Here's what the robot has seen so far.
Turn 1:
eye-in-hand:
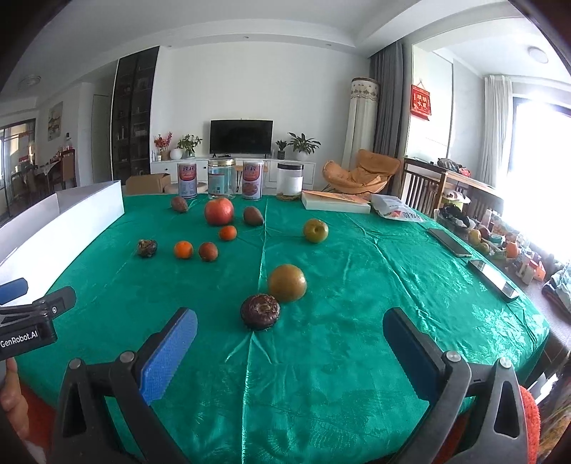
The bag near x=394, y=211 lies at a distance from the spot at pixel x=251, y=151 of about 103.1 inches.
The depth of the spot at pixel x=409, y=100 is 72.9 inches.
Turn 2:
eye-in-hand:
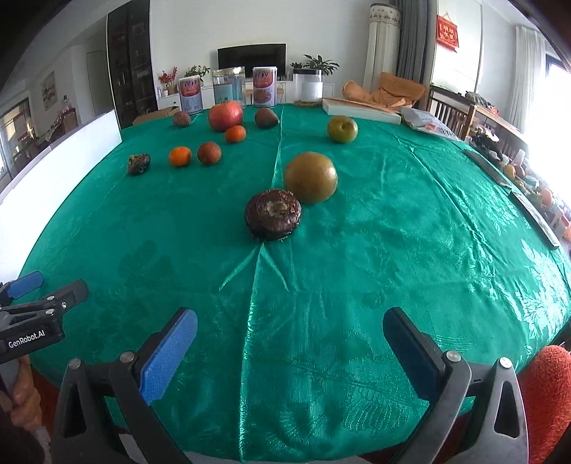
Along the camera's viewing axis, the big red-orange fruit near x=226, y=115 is 13.1 inches out.
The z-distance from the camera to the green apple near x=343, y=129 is 11.8 inches.
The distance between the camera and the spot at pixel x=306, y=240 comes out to 6.8 inches.
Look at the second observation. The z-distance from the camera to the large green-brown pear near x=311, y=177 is 7.1 inches.
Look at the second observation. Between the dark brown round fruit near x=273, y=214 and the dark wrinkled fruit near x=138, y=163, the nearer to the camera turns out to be the dark brown round fruit.
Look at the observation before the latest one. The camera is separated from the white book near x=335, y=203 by 24.8 inches.
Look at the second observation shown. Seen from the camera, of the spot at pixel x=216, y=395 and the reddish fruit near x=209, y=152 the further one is the reddish fruit near x=209, y=152.
